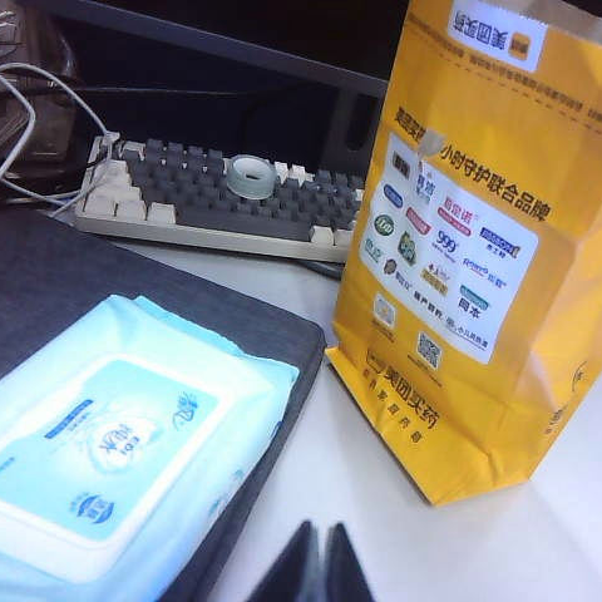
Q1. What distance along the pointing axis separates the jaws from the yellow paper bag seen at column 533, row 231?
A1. Along where the gripper points, the separation between its tips and the yellow paper bag seen at column 533, row 231 is 18 centimeters.

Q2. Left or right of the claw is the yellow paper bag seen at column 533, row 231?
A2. To reach the yellow paper bag seen at column 533, row 231, the hand has to go right.

